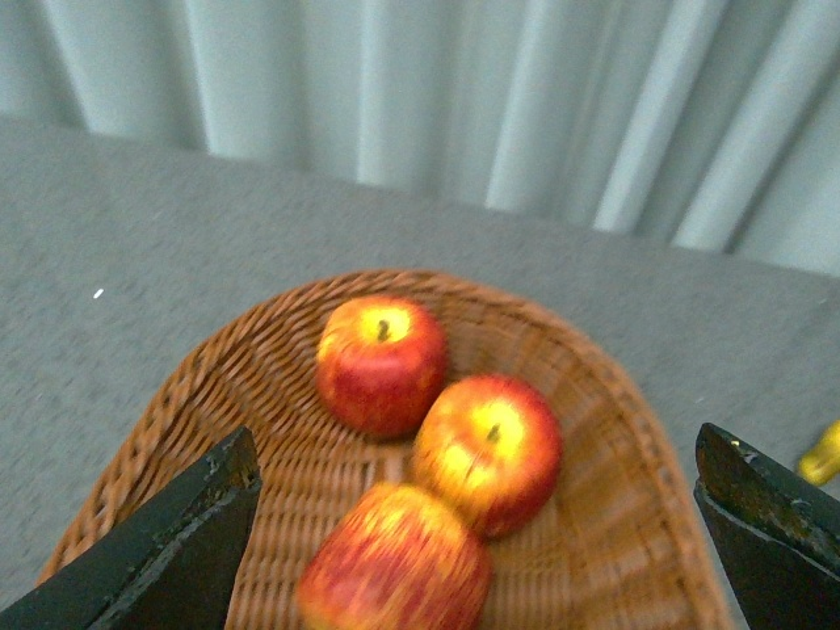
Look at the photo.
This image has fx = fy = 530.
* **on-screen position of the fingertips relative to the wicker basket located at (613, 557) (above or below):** above
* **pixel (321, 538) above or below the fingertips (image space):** below
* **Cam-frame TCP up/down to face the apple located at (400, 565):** down
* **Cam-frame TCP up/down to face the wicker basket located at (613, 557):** down
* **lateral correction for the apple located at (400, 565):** 1.5 cm left
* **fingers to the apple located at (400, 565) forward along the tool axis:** 3.6 cm
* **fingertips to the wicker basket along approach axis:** 7.1 cm
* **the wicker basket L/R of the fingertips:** right
